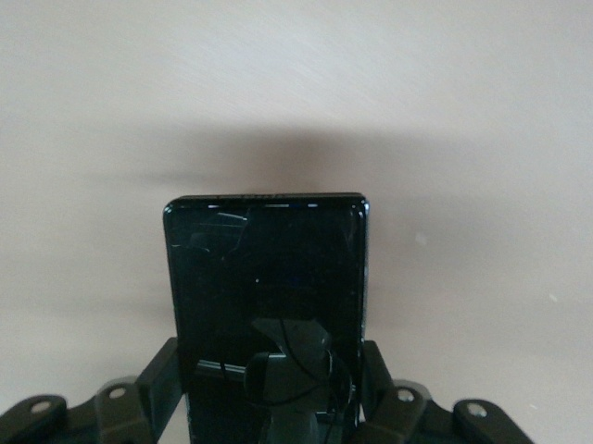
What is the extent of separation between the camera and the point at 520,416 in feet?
0.78

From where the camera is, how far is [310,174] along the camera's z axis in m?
0.19

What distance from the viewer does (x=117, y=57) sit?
174 mm

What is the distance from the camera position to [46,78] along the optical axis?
17.7cm

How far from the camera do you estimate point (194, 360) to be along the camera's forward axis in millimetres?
144

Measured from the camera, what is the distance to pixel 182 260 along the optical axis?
13.3cm

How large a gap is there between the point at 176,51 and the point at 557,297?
25.0 cm

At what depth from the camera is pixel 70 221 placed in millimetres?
199

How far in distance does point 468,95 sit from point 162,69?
15.2 cm

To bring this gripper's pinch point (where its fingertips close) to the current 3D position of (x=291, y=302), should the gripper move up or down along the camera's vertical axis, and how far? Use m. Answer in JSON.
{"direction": "up", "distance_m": 0.030}

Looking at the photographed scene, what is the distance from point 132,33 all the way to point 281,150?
90 millimetres

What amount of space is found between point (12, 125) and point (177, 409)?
0.20 meters

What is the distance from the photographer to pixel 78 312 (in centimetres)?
21.6

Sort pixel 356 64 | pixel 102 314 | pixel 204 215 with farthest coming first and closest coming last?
pixel 102 314 → pixel 356 64 → pixel 204 215

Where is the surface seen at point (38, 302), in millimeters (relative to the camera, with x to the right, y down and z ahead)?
(-157, 48, 214)

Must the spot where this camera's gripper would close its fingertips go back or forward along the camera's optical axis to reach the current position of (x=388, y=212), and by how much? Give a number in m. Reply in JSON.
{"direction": "forward", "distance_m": 0.032}

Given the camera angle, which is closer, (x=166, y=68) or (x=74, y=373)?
(x=166, y=68)

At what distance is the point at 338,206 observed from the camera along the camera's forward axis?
4.97 inches

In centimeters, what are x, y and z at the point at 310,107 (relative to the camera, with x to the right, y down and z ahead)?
(0.6, -5.8, 18.0)

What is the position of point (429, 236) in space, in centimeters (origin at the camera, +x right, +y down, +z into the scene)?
(7.3, 0.7, 19.9)

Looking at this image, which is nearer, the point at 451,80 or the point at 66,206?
the point at 451,80

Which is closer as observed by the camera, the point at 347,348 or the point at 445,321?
the point at 347,348

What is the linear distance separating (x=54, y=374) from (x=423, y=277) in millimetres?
241

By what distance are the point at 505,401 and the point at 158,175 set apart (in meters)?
0.26

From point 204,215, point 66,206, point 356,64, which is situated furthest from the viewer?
point 66,206

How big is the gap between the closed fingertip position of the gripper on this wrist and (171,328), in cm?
8.7

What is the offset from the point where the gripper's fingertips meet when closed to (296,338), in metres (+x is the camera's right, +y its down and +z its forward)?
(0.010, -0.015, -0.024)
